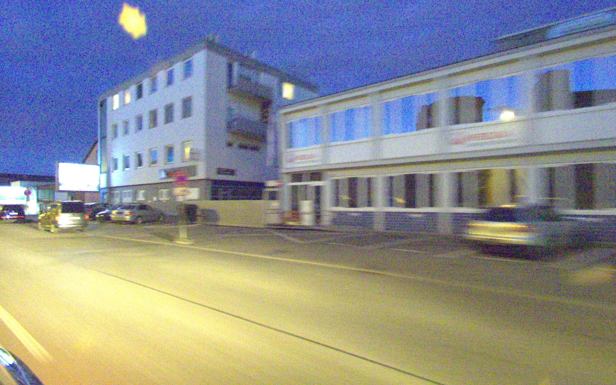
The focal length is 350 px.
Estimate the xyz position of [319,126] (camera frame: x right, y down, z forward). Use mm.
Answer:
(699, -3868, 21049)

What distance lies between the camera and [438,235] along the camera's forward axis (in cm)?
1419

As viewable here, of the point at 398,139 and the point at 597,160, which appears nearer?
the point at 597,160

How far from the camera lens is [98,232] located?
19277 millimetres

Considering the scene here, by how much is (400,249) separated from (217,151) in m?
18.2

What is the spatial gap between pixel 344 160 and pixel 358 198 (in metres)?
3.93

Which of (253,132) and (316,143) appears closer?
(316,143)

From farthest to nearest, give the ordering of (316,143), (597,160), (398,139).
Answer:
1. (316,143)
2. (398,139)
3. (597,160)

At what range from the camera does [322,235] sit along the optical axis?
577 inches

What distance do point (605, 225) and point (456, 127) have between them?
224 inches

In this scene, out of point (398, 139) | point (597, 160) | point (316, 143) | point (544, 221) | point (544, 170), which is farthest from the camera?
point (316, 143)

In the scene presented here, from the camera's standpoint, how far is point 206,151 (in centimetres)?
2506

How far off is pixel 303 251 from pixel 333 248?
101 cm

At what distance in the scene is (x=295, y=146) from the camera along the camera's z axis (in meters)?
21.0

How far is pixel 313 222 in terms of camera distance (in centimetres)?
1697

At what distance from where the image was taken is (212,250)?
11.6 m

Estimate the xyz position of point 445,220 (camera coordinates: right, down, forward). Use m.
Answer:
(5.66, 1.13, 14.58)

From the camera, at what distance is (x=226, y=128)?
26.5 m

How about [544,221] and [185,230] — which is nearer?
[544,221]

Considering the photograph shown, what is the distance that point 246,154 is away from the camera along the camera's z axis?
1104 inches

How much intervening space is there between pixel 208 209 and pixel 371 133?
13304 millimetres

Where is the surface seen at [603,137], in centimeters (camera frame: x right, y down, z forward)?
(928, -168, 1131)

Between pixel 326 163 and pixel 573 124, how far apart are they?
1001 centimetres
